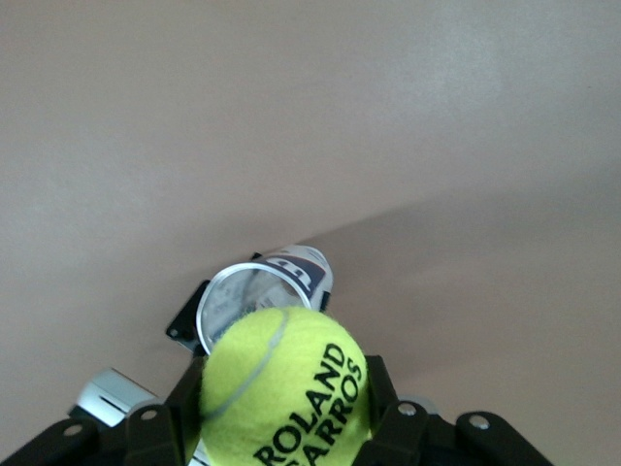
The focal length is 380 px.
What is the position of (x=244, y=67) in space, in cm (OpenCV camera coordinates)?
(-7.4, -18.0, 40.4)

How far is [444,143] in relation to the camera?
406mm

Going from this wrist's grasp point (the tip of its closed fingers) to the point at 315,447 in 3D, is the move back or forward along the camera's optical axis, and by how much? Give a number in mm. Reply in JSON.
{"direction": "back", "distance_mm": 51}

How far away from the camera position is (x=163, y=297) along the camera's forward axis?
0.467m

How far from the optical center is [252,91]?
1.339ft

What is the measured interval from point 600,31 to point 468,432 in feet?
1.473

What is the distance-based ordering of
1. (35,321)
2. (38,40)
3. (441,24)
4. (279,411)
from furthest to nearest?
(35,321), (38,40), (441,24), (279,411)

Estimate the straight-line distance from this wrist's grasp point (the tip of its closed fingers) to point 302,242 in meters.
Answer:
0.281

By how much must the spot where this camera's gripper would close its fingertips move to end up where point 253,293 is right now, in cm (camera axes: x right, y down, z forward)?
(-3.1, -1.8, 10.4)

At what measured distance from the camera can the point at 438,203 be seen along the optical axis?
420 mm

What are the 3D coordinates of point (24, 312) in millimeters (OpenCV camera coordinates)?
(-375, 101, 484)

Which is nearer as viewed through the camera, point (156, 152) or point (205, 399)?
point (205, 399)

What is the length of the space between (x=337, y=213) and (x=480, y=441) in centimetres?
34.4

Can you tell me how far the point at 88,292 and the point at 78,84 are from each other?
0.816 ft

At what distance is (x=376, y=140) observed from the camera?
1.346 feet

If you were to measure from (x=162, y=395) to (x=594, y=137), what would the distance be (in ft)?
1.970

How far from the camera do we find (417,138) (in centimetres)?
40.7

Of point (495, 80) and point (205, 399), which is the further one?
point (495, 80)

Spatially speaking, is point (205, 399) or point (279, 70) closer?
point (205, 399)

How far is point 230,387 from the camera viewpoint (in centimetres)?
12.1

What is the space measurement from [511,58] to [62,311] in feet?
1.989

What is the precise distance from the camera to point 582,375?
1.483 feet

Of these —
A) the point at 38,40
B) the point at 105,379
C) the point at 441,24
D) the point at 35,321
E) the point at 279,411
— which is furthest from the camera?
the point at 35,321

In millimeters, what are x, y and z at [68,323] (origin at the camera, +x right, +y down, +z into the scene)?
(-318, 116, 483)

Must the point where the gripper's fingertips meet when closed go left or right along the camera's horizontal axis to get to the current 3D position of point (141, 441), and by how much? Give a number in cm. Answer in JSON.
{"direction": "left", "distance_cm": 3.4}

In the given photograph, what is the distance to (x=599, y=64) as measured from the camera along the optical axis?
0.380m

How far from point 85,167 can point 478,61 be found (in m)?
0.454
